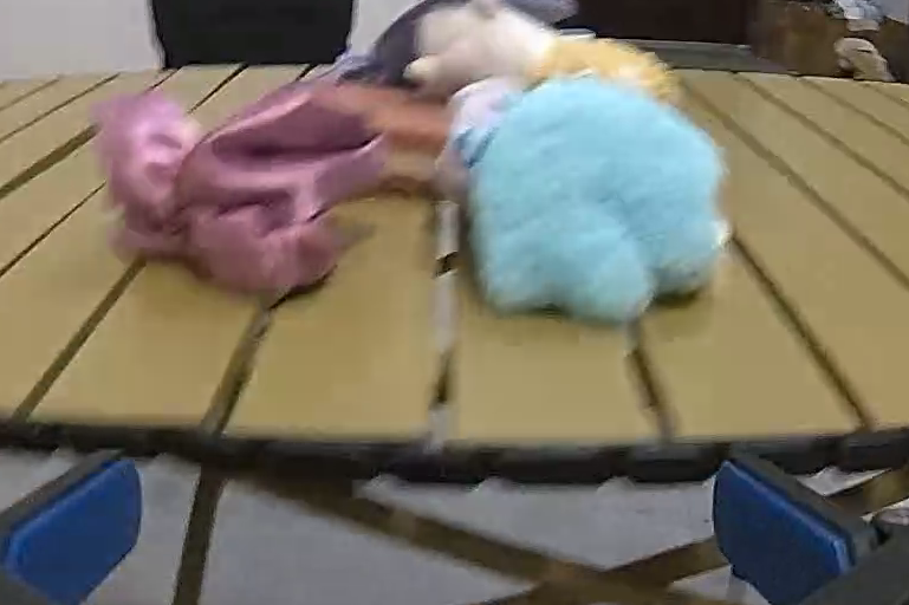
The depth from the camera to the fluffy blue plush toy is 27.3cm.
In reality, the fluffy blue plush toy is 8.6cm wide.
